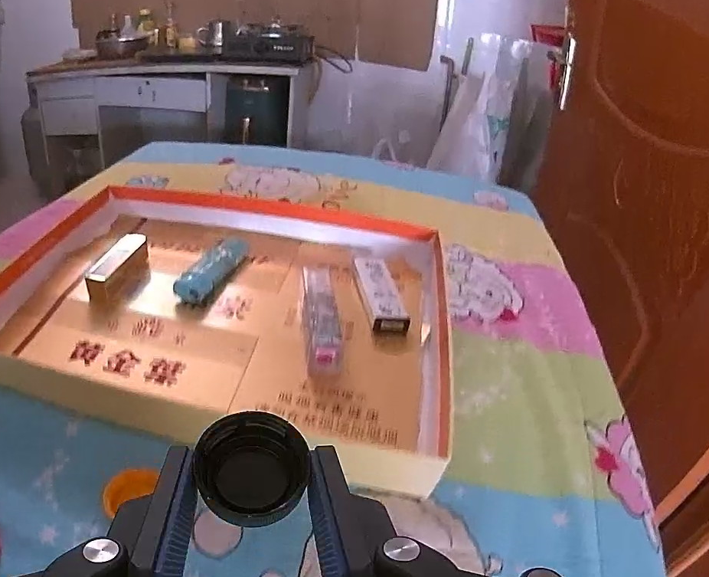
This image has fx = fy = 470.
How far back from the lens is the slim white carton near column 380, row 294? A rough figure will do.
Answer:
about 324 millimeters
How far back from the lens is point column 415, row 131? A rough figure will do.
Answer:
about 2115 millimeters
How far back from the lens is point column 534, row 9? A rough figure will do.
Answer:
about 1798 millimeters
